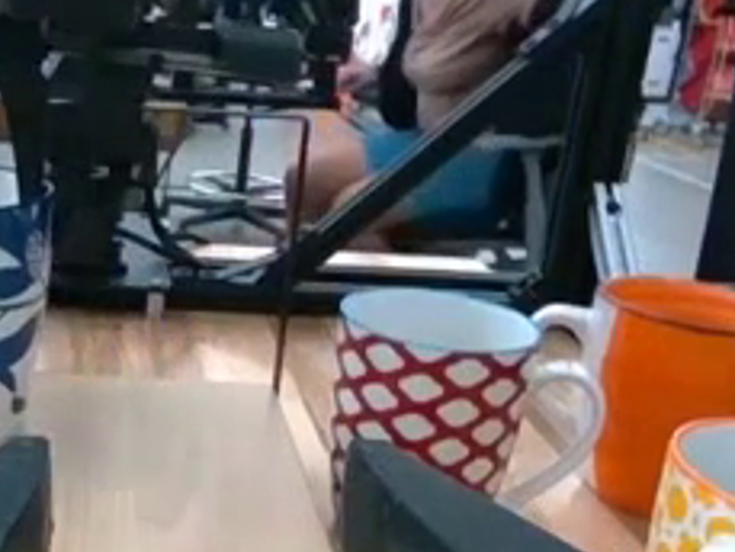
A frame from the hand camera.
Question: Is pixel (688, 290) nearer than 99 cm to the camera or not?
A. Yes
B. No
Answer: A

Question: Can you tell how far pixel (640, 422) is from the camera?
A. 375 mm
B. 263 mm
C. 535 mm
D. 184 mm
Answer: C

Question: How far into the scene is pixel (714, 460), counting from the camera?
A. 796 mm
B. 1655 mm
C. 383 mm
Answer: C

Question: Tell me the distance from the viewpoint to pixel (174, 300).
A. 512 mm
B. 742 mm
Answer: B

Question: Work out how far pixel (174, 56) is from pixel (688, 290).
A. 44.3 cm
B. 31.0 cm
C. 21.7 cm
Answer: B

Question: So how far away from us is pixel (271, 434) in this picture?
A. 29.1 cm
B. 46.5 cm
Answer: B

